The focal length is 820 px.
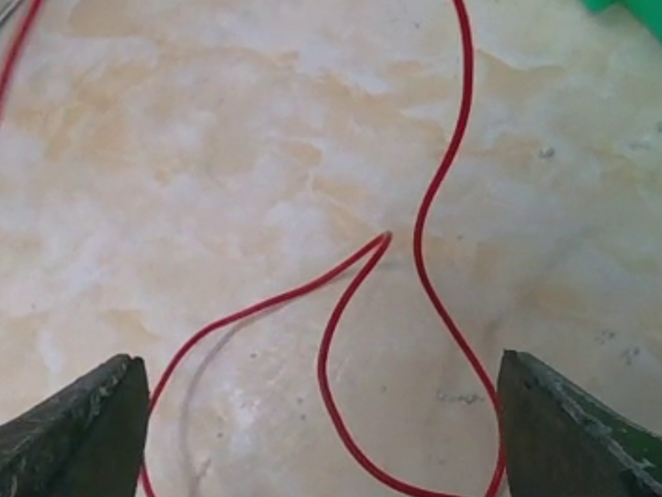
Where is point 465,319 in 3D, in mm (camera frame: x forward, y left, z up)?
(203, -34, -18)

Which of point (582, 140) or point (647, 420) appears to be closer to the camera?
point (647, 420)

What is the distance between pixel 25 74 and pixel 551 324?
202 mm

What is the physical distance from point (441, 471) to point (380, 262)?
5.7 centimetres

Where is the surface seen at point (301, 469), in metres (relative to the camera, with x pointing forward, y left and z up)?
(0.199, 0.007, -0.054)

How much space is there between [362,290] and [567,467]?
0.11 m

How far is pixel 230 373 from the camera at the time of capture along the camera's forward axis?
21.6cm

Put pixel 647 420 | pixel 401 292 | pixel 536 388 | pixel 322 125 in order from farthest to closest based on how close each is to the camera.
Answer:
1. pixel 322 125
2. pixel 401 292
3. pixel 647 420
4. pixel 536 388

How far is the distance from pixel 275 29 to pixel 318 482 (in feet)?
0.47

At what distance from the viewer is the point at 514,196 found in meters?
0.21

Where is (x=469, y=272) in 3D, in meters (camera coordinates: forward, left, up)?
(0.207, -0.035, -0.006)

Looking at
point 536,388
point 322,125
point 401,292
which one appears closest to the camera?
point 536,388

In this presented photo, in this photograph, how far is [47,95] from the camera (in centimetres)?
28.0

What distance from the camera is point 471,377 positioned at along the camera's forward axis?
0.643 feet

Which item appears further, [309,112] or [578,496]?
[309,112]

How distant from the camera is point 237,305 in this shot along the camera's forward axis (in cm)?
22.4

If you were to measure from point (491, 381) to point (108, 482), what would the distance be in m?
0.10

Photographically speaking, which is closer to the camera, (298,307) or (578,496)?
(578,496)

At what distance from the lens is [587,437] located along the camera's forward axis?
10.1 cm

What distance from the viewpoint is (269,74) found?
254 millimetres

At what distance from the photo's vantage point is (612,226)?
0.659 ft

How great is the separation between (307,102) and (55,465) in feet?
0.54

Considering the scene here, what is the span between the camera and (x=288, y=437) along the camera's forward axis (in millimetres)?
204
